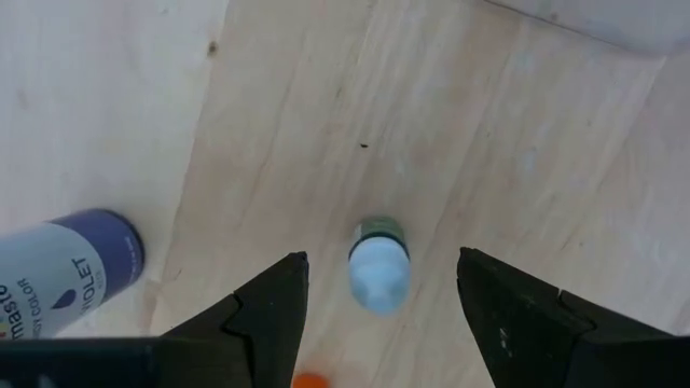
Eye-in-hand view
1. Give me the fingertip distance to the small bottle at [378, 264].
0.016 meters.
